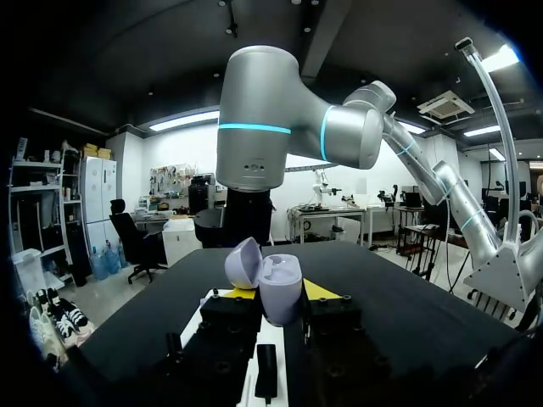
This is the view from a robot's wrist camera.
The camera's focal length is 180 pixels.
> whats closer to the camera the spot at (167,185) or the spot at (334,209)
spot at (334,209)
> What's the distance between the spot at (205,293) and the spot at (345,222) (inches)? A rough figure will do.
113
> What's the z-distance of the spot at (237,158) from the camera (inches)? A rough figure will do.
8
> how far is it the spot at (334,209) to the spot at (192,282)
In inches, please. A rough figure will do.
90
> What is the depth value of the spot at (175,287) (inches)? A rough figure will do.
14
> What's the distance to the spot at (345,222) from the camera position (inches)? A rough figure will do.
116
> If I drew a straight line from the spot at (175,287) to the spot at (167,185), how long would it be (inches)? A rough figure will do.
132
